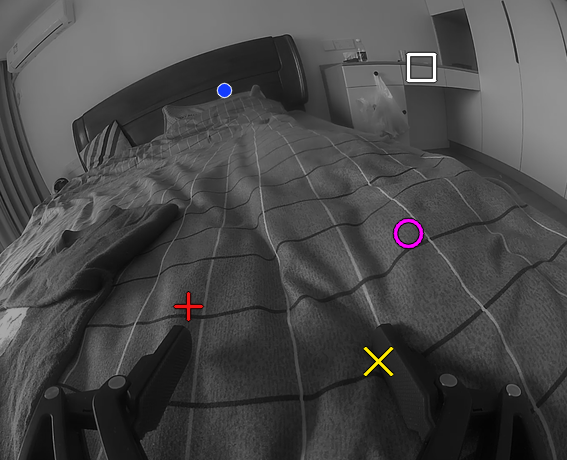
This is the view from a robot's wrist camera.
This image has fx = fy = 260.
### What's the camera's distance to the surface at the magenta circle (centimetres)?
roughly 15 centimetres

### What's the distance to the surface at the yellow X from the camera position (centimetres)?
roughly 9 centimetres

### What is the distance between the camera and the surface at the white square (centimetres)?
roughly 127 centimetres

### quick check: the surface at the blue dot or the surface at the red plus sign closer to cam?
the surface at the red plus sign

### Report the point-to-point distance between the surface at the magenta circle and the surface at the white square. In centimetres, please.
roughly 179 centimetres

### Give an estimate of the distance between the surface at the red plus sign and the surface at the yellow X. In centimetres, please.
roughly 11 centimetres

